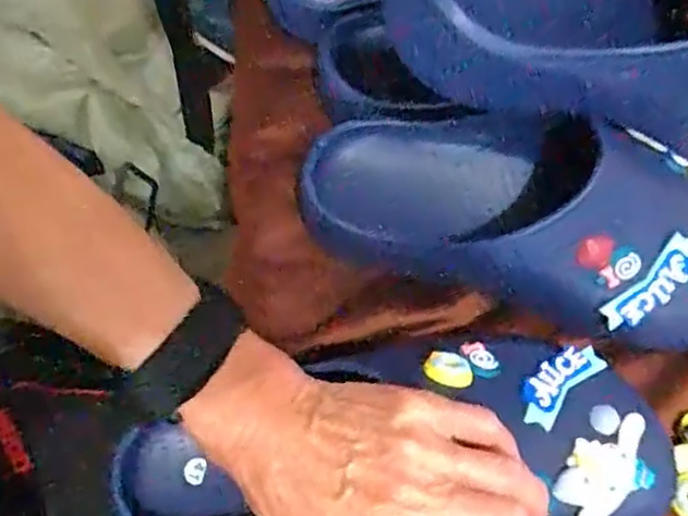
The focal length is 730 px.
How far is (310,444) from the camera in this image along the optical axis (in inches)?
11.94

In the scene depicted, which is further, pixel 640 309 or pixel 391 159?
pixel 391 159

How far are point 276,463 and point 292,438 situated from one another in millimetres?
12

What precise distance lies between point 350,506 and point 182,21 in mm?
642

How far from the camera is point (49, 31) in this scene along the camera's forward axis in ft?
3.283

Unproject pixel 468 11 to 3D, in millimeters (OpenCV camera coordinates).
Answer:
(69, -137, 403)

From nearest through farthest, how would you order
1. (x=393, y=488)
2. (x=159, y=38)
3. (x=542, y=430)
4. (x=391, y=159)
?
(x=393, y=488) < (x=542, y=430) < (x=391, y=159) < (x=159, y=38)

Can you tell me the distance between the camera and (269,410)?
311mm

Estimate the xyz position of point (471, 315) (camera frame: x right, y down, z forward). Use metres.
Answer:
(0.076, 0.034, 0.432)

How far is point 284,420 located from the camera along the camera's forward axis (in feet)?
1.012

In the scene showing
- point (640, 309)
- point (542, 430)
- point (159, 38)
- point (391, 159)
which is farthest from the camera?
point (159, 38)

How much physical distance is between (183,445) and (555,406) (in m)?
0.194

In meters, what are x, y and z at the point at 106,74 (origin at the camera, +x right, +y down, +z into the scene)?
(-0.341, -0.264, 1.039)

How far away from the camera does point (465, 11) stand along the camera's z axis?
0.402 meters

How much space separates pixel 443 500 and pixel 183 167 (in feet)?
2.401

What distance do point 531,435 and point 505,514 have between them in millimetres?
75

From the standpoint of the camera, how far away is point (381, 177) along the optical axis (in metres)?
0.450

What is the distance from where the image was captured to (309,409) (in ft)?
1.021

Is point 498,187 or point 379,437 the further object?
point 498,187

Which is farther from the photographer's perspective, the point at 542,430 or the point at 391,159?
the point at 391,159

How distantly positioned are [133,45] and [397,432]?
0.856 meters

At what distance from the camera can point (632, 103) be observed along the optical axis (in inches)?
16.11

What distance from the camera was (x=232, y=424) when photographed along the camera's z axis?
0.308m
